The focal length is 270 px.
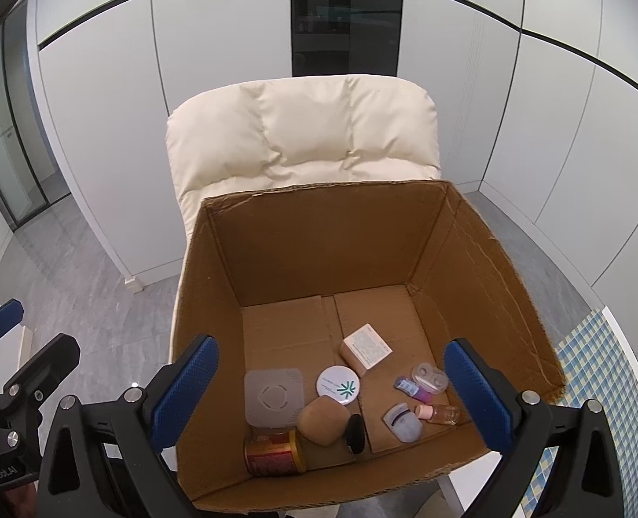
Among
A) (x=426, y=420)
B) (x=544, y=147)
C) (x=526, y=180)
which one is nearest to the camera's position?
(x=426, y=420)

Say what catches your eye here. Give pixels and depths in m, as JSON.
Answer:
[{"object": "small carton", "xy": [367, 348], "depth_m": 0.324}, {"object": "open cardboard box", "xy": [328, 247], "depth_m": 0.349}, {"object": "red tin", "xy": [276, 452], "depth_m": 0.240}, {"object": "little bottle", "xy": [441, 414], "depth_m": 0.303}, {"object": "round white compact", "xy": [338, 385], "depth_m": 0.324}, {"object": "beige sponge", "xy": [322, 423], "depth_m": 0.276}]

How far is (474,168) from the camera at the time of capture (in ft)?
4.114

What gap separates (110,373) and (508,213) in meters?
2.027

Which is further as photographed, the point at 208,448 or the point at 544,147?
the point at 544,147

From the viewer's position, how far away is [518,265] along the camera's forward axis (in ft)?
3.332

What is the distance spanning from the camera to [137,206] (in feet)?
2.442

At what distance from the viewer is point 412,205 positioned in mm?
317

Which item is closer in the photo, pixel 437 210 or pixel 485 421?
pixel 485 421

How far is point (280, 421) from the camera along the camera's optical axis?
0.948 feet

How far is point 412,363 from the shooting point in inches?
14.32

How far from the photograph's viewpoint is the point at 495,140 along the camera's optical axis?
3.786 ft

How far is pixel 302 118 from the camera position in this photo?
1.428 ft

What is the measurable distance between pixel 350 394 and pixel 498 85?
1419mm

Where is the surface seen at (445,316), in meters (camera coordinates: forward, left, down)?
(0.350, -0.180, 0.082)

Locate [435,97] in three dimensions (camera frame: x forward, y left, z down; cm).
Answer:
(87.0, -45.8, -64.7)

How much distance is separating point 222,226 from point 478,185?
1.576 m

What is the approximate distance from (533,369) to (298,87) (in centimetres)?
53.4
